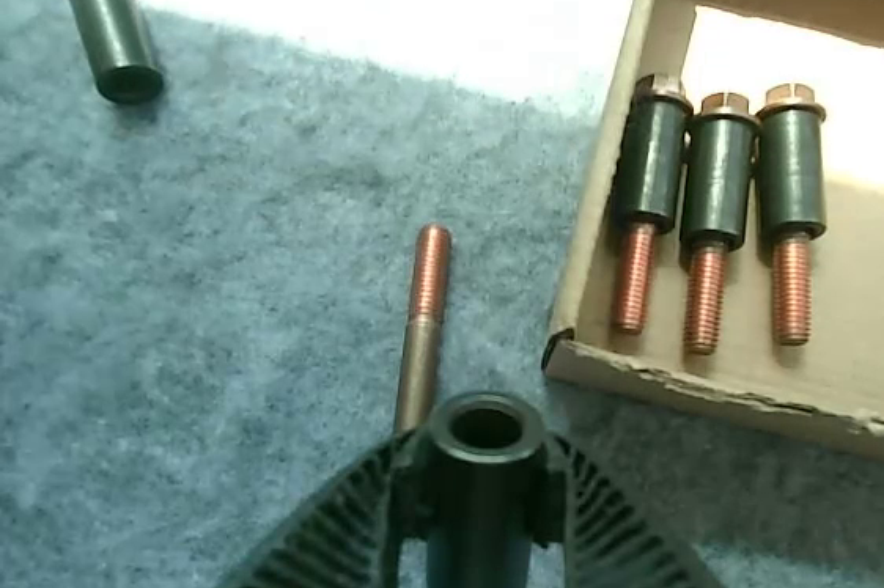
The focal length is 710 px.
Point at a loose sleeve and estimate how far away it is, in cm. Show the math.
Pixel: (115, 36)
Edge pixels: (83, 49), (147, 28)
Size in the image = √((147 − 83)² + (49 − 28)²) = 67 px
Real size ≈ 1.9 cm
Depth = focal length × real size / size in the image = 710 × 1.9 / 67 = 20.1 cm
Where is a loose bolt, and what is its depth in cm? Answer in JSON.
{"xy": [420, 327], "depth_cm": 19.1}
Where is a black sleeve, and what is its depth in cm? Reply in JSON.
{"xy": [475, 502], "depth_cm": 11.2}
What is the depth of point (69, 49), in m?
0.214
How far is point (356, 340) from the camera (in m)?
0.196
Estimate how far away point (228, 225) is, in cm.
20.3
